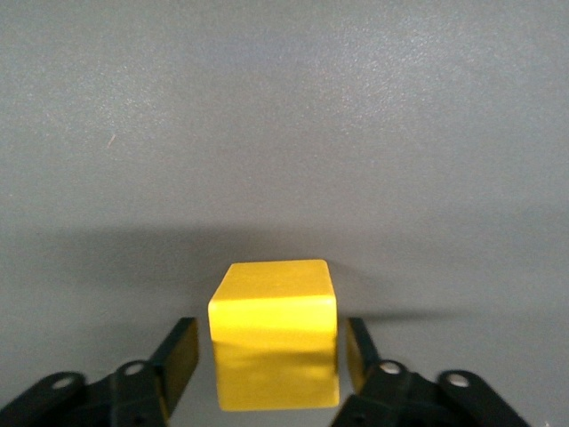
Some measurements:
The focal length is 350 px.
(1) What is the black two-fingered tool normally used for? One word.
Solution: Gripping
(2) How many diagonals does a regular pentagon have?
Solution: Five diagonals
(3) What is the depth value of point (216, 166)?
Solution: 0.175 m
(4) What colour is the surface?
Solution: The surface is grey.
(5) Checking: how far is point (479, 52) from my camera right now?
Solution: 0.166 m
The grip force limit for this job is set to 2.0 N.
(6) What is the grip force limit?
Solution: The grip force limit is 2.0 N.
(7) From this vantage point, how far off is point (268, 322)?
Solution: 0.130 m
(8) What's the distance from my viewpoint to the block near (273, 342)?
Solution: 0.131 m
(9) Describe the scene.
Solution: A yellow block sits on a plain grey surface between two black gripper fingers. Soft shadows fall across the surface around it. Nothing else is in view.
